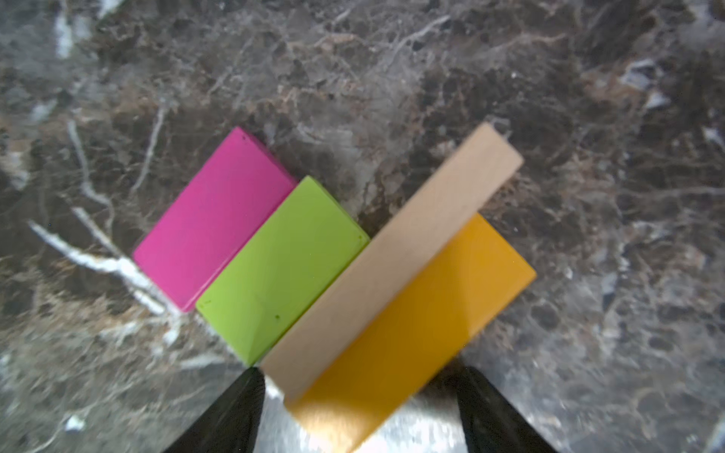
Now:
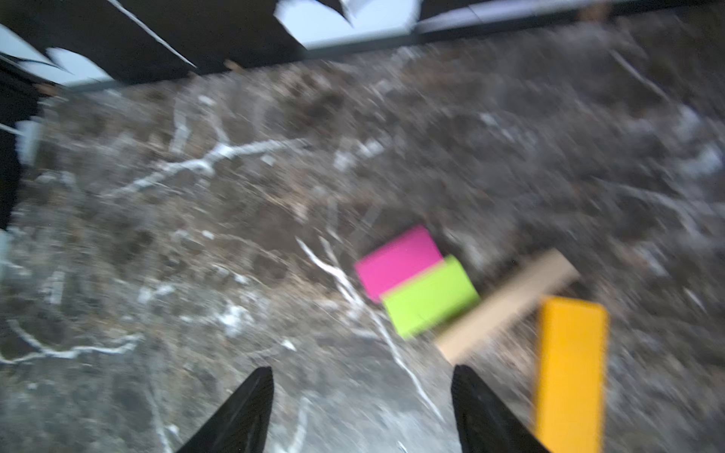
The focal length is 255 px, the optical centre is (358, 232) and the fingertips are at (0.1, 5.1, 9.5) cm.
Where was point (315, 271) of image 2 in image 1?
[84, 278]
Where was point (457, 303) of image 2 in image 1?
[336, 265]
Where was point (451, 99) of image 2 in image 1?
out of view
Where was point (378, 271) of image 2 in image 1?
[172, 246]
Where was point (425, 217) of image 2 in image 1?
[256, 113]
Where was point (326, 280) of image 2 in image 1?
[109, 288]
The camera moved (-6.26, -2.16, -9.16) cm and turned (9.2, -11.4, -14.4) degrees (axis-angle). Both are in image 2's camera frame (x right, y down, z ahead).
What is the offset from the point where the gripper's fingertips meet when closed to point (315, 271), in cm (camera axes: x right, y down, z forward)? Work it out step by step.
In image 1: (84, 278)
Lens distortion: small
Without the rotation = (84, 278) rotated by (-9.2, 11.4, 14.4) degrees = (164, 255)
Shift in x = 164 − 315 = -151 px
Pixels from centre = 164 − 358 = -194 px
Depth = (focal length × move right − pixels from centre × move ahead) / shift = (255 × (-6.26) − (-194) × (-9.16)) / (-151) = (-1596.3 − 1777.04) / (-151) = -3373.34 / (-151) = 22.3 cm
Right of the camera ≈ -3.8 cm
Down from the camera ≈ 3.2 cm
Offset = (right, down, depth) − fingertips = (-3.8, 3.2, 22.3) − (0.1, 5.1, 9.5) = (-3.9, -1.9, 12.8) cm
Is that point where the fingertips would close? no
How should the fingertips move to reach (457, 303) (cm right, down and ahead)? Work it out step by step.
In image 1: (336, 265)
Lens distortion: small
Without the rotation = (336, 265) rotated by (-9.2, 11.4, 14.4) degrees = (374, 307)
Shift in x = 374 − 457 = -83 px
Pixels from centre = 374 − 358 = 16 px
Depth = (focal length × move right − pixels from centre × move ahead) / shift = (255 × (-6.26) − 16 × (-9.16)) / (-83) = (-1596.3 − (-146.56)) / (-83) = -1449.74 / (-83) = 17.5 cm
Right of the camera ≈ 6.8 cm
Down from the camera ≈ 4.5 cm
Offset = (right, down, depth) − fingertips = (6.8, 4.5, 17.5) − (0.1, 5.1, 9.5) = (6.7, -0.6, 8.0) cm
Is that point where the fingertips would close? no
